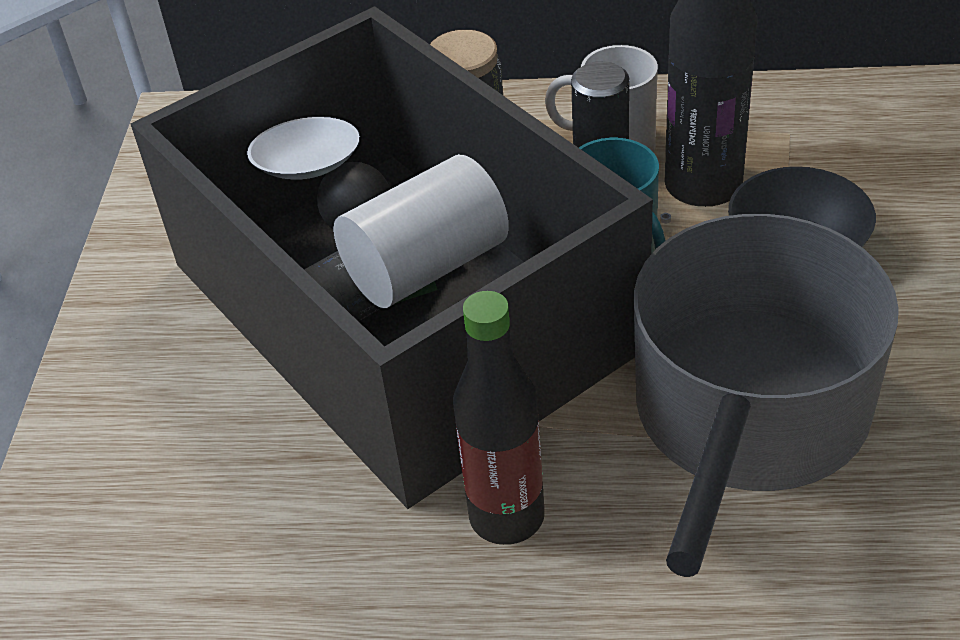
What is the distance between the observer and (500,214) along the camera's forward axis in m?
1.030

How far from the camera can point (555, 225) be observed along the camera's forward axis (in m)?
1.141

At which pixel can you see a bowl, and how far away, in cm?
(303, 147), 121.0 cm

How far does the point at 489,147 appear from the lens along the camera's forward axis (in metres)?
1.168

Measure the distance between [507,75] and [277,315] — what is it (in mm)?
658

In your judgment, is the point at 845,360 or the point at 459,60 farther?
the point at 459,60

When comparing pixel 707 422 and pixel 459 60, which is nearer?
pixel 707 422

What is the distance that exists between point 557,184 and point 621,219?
0.359ft

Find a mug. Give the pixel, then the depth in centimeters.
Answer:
(421, 230), 99.7 centimeters

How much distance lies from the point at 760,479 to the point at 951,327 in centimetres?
25.1

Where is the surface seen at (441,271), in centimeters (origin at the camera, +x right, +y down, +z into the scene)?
(-3.0, -3.8, 102.3)

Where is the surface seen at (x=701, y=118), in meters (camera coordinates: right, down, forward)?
(0.201, -0.182, 1.191)

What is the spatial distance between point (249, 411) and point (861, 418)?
1.655 feet

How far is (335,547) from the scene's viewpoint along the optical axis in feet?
3.357

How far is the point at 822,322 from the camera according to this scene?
1126 mm

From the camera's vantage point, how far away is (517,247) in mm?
1222

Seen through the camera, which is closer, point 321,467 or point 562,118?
point 321,467

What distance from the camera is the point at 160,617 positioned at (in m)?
0.991

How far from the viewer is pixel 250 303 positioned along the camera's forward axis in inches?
43.94
